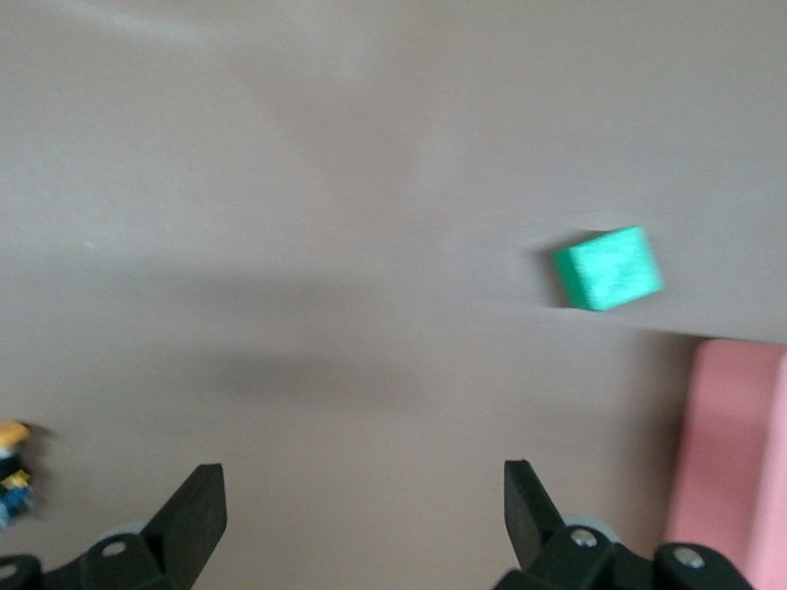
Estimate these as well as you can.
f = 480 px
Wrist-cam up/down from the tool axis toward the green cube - up
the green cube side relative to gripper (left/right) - right
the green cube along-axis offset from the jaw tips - 17.7 cm
